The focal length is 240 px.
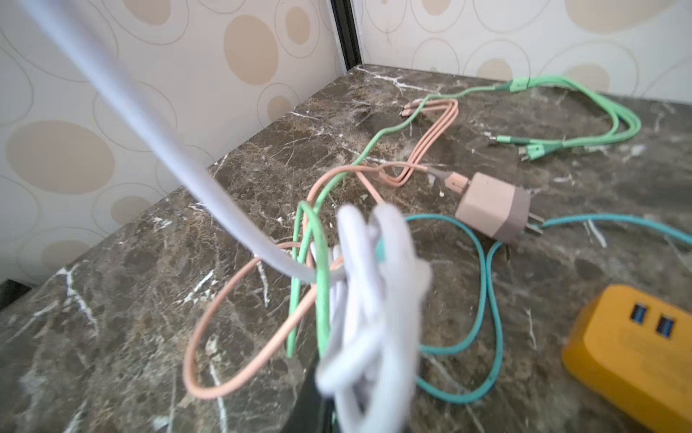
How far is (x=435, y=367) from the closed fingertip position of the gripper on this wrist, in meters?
0.102

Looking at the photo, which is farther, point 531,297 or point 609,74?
point 609,74

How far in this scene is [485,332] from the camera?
0.167 metres

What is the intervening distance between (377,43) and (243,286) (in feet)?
1.727

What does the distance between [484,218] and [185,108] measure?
494 millimetres

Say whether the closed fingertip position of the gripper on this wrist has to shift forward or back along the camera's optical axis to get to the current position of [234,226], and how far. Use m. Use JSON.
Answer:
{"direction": "back", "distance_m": 0.029}

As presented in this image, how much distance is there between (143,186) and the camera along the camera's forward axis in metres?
0.435

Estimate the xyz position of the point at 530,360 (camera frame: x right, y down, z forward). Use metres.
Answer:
(0.116, 0.086, 0.151)

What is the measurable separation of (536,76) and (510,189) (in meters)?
0.269

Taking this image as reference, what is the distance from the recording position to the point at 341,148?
0.351 metres

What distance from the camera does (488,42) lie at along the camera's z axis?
1.218 ft

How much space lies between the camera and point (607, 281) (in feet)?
0.545

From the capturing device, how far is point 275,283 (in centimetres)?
23.9

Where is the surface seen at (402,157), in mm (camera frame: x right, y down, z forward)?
(71, -66, 303)

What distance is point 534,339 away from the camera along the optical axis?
15.7 cm

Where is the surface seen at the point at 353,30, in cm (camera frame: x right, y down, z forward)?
(1.6, -38.2, 53.7)

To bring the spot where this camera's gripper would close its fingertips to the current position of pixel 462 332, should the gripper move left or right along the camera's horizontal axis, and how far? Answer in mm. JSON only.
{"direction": "right", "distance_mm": 83}

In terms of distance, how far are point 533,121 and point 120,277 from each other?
1.761 feet

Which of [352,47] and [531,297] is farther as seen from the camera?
[352,47]

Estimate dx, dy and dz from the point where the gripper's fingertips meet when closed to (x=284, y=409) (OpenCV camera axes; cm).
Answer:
(-4.2, 7.9, 7.6)

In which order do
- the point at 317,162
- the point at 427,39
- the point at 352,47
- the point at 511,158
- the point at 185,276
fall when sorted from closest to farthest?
the point at 511,158 → the point at 185,276 → the point at 317,162 → the point at 427,39 → the point at 352,47

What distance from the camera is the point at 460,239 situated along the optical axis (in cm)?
21.5

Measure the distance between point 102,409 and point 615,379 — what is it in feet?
1.190

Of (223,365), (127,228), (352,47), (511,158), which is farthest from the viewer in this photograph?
(352,47)

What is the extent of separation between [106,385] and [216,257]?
135 mm

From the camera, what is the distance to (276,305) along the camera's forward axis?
22.3cm

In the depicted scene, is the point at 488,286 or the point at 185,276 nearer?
the point at 488,286
